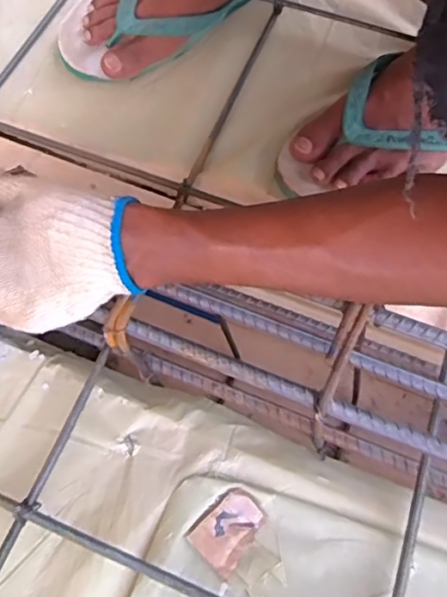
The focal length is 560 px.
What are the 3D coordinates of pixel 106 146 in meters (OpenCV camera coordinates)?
(-0.107, -0.143, 0.493)

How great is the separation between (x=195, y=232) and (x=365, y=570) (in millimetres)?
244

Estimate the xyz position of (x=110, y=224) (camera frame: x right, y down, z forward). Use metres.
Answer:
(-0.072, -0.051, 0.353)

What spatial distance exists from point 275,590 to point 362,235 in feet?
0.76

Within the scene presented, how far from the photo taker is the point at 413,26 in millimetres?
542

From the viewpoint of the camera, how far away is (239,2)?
0.52 metres

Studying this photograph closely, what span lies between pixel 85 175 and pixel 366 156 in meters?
0.25

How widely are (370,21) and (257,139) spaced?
18.7 cm

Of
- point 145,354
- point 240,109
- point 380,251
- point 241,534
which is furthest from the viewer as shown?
point 240,109

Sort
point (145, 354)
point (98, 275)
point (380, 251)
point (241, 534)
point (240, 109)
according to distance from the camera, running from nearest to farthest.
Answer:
point (380, 251) → point (98, 275) → point (241, 534) → point (145, 354) → point (240, 109)

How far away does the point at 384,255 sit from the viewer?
32.2 cm

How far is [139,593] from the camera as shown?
38.6 centimetres

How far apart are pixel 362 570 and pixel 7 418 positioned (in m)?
0.26

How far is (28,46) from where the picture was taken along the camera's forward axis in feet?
1.71

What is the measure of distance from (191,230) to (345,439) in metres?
0.20

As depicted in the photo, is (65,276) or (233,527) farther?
(233,527)

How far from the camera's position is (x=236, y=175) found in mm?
480

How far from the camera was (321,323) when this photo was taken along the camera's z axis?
0.47 metres

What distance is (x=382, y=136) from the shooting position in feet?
1.50

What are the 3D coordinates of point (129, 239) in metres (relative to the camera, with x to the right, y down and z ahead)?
(-0.060, -0.041, 0.354)

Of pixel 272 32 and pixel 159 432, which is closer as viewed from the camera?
pixel 159 432

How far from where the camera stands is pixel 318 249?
332 mm

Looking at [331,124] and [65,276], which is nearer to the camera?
[65,276]
